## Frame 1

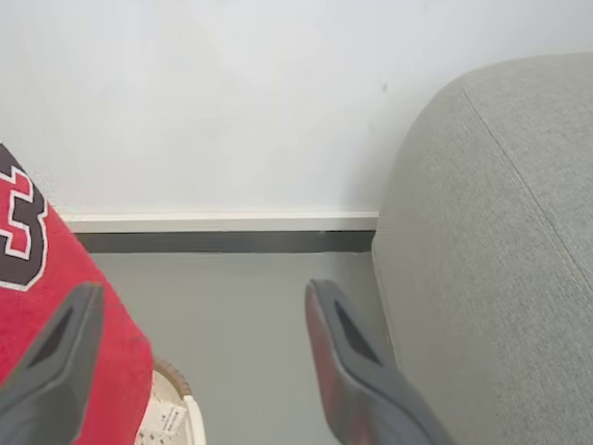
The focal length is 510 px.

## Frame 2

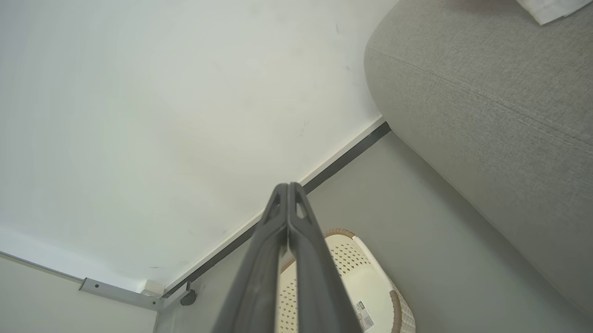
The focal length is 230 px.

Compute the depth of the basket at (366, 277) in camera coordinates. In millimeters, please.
496 mm
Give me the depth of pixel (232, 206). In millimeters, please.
786 mm
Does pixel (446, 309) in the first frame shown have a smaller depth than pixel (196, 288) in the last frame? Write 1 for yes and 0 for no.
1
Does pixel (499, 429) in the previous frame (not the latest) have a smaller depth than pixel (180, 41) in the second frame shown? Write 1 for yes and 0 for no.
1
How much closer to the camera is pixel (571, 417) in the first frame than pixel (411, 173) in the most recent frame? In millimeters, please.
309 mm
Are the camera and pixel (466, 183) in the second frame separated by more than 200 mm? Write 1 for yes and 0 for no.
1
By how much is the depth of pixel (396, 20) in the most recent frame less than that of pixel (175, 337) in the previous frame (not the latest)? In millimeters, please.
264 mm
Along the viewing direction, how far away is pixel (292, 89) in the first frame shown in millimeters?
620 mm
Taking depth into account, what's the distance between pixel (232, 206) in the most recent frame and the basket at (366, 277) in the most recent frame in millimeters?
484 mm
